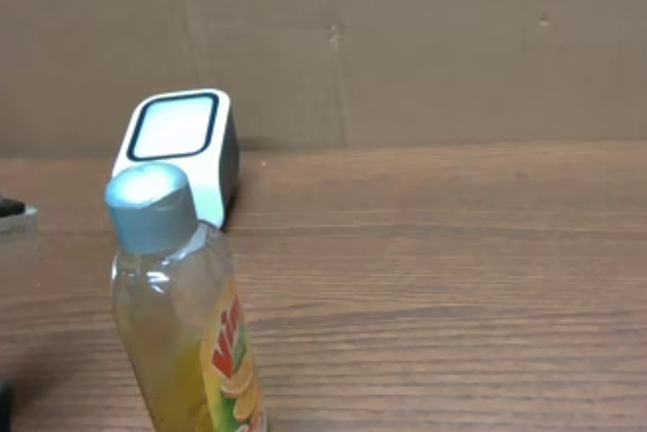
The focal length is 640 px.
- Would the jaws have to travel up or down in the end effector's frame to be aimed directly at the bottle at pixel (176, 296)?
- Shift down.
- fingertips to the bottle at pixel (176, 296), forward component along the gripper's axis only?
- Close to 13 cm.
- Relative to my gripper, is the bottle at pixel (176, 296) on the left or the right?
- Going by the photo, left.
